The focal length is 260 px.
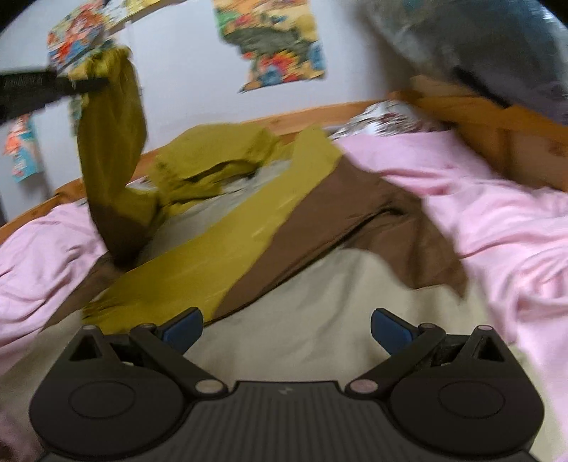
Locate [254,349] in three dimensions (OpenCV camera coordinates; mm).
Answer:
(-29, 91, 222)

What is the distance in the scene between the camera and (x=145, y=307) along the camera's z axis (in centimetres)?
28.9

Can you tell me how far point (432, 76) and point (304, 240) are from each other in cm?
41.8

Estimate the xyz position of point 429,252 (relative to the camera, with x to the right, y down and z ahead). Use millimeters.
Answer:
(124, 5, 205)

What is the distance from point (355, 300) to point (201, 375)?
18.1 cm

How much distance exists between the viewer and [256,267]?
32.5 cm

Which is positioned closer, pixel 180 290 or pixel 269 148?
pixel 180 290

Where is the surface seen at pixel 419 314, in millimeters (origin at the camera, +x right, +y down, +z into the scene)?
(96, 48, 167)

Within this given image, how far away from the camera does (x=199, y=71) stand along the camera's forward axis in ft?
1.920

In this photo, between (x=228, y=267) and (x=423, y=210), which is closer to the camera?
(x=423, y=210)

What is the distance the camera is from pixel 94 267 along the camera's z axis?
0.377m

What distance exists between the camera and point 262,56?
0.573 metres

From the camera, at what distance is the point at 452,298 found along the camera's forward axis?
14.5 centimetres

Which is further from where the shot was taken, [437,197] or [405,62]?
[405,62]

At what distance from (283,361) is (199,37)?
79.5 centimetres

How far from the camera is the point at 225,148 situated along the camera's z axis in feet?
1.782

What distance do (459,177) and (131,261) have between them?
1.743 feet

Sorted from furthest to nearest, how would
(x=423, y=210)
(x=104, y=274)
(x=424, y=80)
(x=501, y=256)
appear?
(x=424, y=80) > (x=104, y=274) > (x=423, y=210) > (x=501, y=256)

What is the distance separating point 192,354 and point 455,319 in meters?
0.224

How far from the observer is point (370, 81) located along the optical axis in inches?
23.65

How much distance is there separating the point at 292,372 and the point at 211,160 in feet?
1.599

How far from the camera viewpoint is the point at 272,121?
59.3 centimetres

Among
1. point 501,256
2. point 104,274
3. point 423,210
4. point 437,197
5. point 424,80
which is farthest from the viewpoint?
point 424,80
